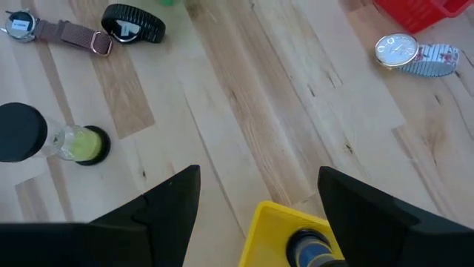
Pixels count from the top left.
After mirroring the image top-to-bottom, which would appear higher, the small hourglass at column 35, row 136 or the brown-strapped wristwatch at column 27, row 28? the small hourglass
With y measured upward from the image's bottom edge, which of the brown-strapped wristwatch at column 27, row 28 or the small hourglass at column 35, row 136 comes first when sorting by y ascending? the small hourglass
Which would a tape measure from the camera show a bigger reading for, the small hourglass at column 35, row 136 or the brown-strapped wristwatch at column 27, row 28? the brown-strapped wristwatch
